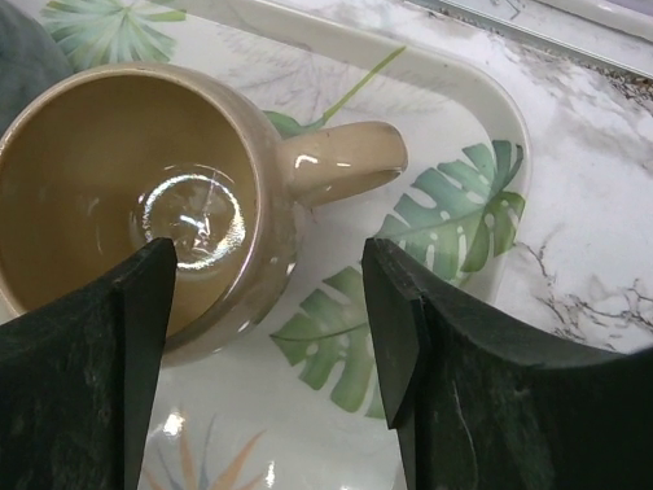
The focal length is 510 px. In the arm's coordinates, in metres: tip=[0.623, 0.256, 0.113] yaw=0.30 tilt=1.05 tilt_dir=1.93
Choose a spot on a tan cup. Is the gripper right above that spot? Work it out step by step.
Tan cup: pixel (122, 196)
Going straight down, the gripper lands at: (269, 247)
Error right in the image ≈ -0.058 m
Error up in the image ≈ 0.021 m
Image right, in the arm's axes = (cos(yaw), sin(yaw)) = (cos(0.30), sin(0.30)) = (0.955, 0.296)
Image up, in the arm's axes = (-sin(yaw), cos(yaw)) = (-0.296, 0.955)
Move = error right × image right + error up × image up = -0.058 × (0.955, 0.296) + 0.021 × (-0.296, 0.955) = (-0.062, 0.003) m
New position = tip + move = (0.623, 0.256) + (-0.062, 0.003) = (0.561, 0.259) m
Distance to move = √((-0.062)² + 0.003²) = 0.062 m
Lined up (within 0.02 m)? 0.062 ≥ 0.02, so no
